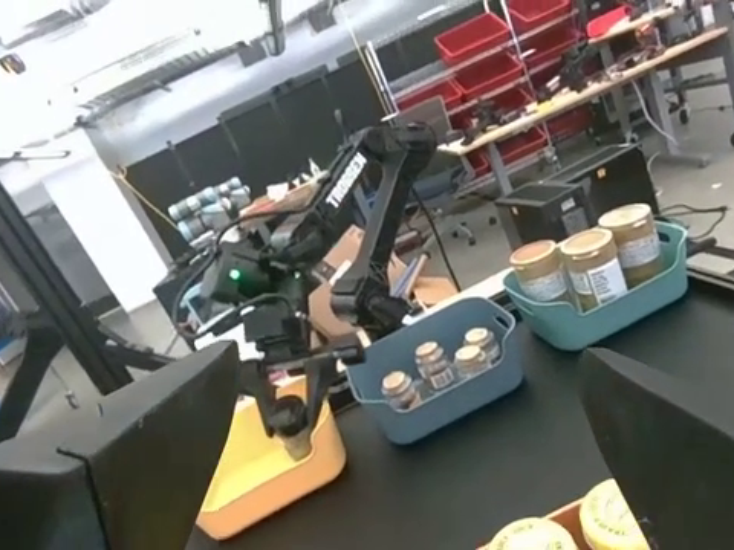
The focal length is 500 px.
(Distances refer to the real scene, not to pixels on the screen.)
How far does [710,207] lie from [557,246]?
267.9cm

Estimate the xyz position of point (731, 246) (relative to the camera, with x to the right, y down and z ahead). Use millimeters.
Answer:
(1673, -129, 2247)

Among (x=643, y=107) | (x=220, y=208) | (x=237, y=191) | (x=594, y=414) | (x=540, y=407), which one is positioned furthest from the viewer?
(x=643, y=107)

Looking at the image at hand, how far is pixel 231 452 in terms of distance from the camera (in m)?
0.653

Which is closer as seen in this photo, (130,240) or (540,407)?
(540,407)

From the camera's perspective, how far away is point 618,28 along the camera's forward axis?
136.48 inches

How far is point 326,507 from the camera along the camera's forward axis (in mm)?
539

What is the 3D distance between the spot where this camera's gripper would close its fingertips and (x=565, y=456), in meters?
0.419

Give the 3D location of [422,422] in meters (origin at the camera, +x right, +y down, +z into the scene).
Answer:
(0.063, 0.167, 0.557)

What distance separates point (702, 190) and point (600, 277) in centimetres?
294.9

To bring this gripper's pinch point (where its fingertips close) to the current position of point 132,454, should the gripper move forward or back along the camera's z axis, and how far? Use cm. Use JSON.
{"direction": "back", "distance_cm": 4.4}

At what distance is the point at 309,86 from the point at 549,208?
2496 millimetres

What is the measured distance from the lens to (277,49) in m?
4.313

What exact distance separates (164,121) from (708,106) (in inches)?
181.04

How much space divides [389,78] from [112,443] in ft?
14.039

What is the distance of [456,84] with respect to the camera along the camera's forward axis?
3.769m

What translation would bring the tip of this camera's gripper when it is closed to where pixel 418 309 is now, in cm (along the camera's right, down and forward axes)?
(7.7, 4.0, 74.1)

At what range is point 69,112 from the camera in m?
4.365

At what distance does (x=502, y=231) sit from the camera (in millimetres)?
3602

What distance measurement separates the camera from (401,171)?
0.734m

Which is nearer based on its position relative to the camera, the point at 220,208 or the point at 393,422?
the point at 393,422

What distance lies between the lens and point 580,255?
1.874 feet

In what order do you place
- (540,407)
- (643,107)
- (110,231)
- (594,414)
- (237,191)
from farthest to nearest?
(110,231) > (643,107) > (237,191) > (540,407) > (594,414)

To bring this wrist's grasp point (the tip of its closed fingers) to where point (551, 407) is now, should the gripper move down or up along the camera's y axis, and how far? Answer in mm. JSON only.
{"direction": "down", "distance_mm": 123}

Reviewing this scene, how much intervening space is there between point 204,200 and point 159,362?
2122 millimetres

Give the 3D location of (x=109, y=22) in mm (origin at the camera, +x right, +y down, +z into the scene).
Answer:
(-2198, -2158, 4188)

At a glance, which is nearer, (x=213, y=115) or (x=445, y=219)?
(x=445, y=219)
